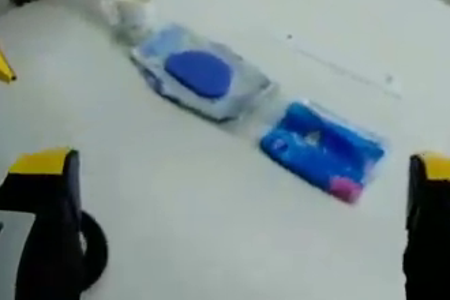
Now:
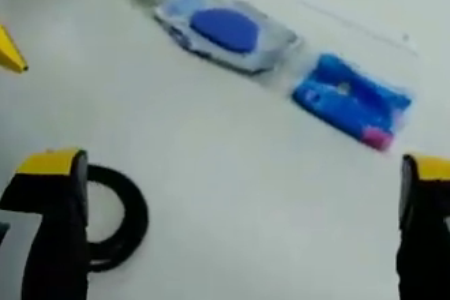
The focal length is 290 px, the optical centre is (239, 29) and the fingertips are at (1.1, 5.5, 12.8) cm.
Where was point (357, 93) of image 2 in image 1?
[328, 143]
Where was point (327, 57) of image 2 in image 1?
[296, 107]
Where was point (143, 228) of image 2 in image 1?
[103, 263]
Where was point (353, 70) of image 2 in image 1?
[324, 119]
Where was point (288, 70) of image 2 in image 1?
[257, 117]
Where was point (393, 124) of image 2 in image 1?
[364, 176]
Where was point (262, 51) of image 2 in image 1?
[233, 96]
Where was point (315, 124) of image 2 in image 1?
[281, 174]
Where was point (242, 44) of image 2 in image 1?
[213, 89]
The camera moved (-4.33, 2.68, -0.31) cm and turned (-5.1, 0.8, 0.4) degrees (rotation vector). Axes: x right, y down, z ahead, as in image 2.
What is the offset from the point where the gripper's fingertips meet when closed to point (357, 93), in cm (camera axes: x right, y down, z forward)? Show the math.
Match in image 1: (328, 143)
Lens distortion: too large to triangulate
Depth by eye: about 32.4 cm
Right of the camera: about 14.3 cm
Down from the camera: about 7.8 cm
From the fingertips = (right, down, depth) - fingertips = (14.3, 7.8, 32.4) - (1.1, 5.5, 12.8) = (13.2, 2.3, 19.6) cm
Between the fingers? no
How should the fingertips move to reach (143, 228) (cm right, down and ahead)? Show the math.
Match in image 1: (103, 263)
Lens distortion: too large to triangulate
Depth by eye: about 19.3 cm
Right of the camera: about -8.1 cm
Down from the camera: about 16.9 cm
From the fingertips = (right, down, depth) - fingertips = (-8.1, 16.9, 19.3) - (1.1, 5.5, 12.8) = (-9.2, 11.4, 6.5) cm
Between the fingers? no
